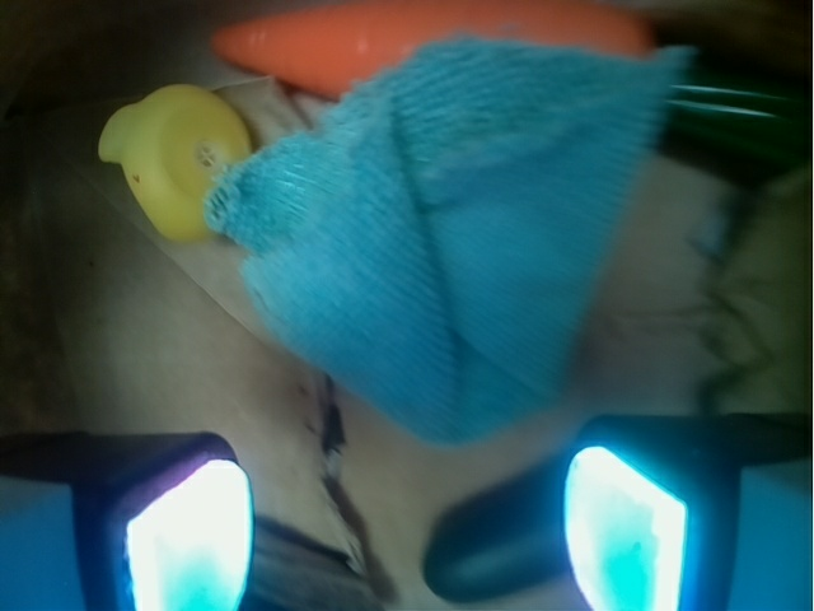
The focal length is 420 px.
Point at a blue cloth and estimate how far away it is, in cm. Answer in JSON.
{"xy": [445, 228], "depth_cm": 9.0}
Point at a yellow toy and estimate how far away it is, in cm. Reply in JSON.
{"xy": [179, 152], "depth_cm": 8.3}
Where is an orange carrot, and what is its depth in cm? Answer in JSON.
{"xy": [380, 45], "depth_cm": 8.1}
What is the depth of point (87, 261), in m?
0.122
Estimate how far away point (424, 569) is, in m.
0.116
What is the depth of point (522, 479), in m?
0.117
